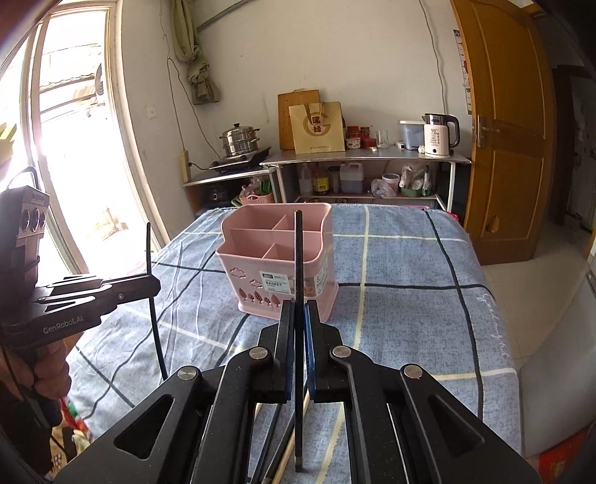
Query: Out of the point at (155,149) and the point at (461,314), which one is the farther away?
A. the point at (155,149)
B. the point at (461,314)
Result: A. the point at (155,149)
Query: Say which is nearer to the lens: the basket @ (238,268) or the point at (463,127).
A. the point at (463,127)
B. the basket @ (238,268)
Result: B. the basket @ (238,268)
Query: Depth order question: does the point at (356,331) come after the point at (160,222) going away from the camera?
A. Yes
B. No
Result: B. No
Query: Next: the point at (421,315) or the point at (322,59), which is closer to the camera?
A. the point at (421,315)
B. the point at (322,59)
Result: A. the point at (421,315)
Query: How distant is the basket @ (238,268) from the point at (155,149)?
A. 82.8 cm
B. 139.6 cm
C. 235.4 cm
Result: B. 139.6 cm
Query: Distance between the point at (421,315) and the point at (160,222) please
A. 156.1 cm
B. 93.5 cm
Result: A. 156.1 cm
